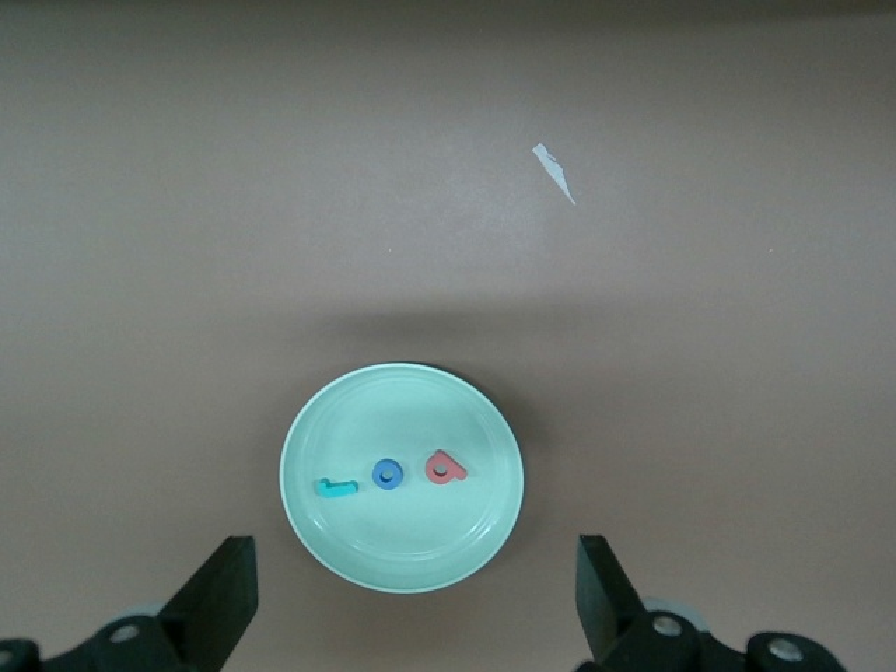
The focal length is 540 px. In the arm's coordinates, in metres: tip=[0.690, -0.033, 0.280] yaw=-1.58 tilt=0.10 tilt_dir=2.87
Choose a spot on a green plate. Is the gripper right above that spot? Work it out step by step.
Green plate: pixel (417, 535)
Spot straight below the gripper: (449, 351)
Error right in the image ≈ -0.030 m
Error up in the image ≈ -0.161 m
Image right, in the arm's axes = (cos(yaw), sin(yaw)) = (cos(-1.58), sin(-1.58)) = (-0.009, -1.000)
Image up, in the arm's axes = (-sin(yaw), cos(yaw)) = (1.000, -0.009)
Move = error right × image right + error up × image up = -0.030 × (-0.009, -1.000) + (-0.161) × (1.000, -0.009) = (-0.161, 0.031) m
Goal = tip + move = (0.690, -0.033) + (-0.161, 0.031) = (0.529, -0.002) m
Length of the move = √((-0.161)² + 0.031²) = 0.164 m
Lined up (within 0.02 m)? 0.164 ≥ 0.02, so no
